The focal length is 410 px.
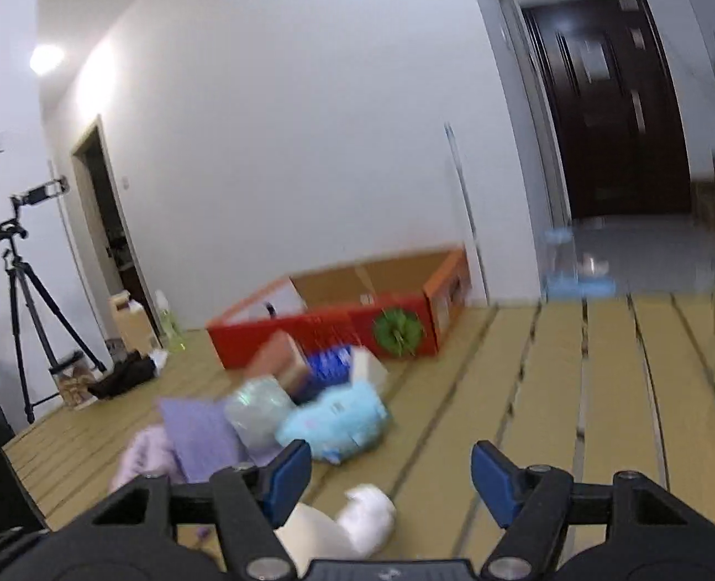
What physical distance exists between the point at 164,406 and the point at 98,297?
4.037 meters

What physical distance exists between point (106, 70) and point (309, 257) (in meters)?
2.479

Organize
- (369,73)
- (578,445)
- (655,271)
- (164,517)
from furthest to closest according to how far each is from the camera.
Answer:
(655,271) → (369,73) → (578,445) → (164,517)

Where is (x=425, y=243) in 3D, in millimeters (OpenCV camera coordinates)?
(281, -201, 1718)

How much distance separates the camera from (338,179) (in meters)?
1.824

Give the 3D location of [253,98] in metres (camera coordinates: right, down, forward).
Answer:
(-0.535, -0.994, 1.903)

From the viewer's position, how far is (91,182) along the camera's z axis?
332.0 centimetres

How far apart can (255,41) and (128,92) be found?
1345 millimetres

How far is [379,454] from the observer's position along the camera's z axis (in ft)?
0.969

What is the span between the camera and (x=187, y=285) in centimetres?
277.1

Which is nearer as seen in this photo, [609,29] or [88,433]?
[88,433]

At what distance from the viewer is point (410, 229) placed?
1735 mm

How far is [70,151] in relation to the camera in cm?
316.7

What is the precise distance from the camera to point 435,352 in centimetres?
42.3

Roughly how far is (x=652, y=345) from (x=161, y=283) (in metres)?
3.223

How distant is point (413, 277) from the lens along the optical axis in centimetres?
63.5

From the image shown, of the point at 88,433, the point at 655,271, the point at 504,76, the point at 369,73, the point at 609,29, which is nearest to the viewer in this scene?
the point at 88,433

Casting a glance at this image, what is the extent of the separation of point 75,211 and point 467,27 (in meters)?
3.700

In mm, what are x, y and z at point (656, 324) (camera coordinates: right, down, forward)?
(316, 25, 353)

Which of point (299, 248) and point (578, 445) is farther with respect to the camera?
point (299, 248)

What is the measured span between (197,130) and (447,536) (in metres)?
2.481

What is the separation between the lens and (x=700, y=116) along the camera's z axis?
7.623ft

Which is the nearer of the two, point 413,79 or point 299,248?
point 413,79
